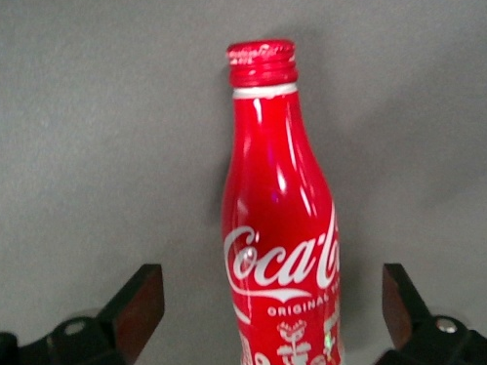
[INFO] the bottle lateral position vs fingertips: 0.005m right.
